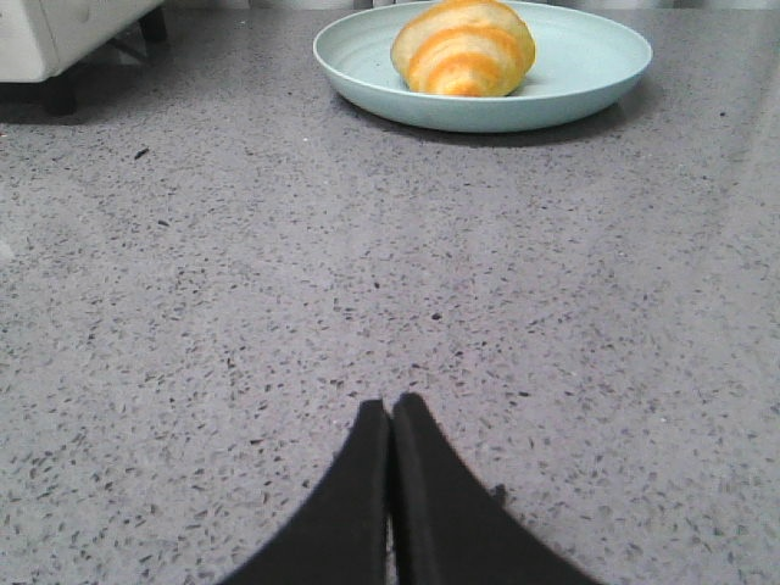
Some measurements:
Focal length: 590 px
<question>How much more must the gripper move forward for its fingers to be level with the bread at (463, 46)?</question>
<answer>24.8 cm.</answer>
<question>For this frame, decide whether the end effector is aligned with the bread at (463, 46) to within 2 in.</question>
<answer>No.</answer>
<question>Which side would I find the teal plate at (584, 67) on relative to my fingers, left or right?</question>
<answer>Right.</answer>
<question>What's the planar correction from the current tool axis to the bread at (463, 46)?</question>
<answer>Right by 4.0 cm, up by 7.5 cm.</answer>
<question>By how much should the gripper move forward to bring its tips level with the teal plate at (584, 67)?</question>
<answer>31.0 cm.</answer>
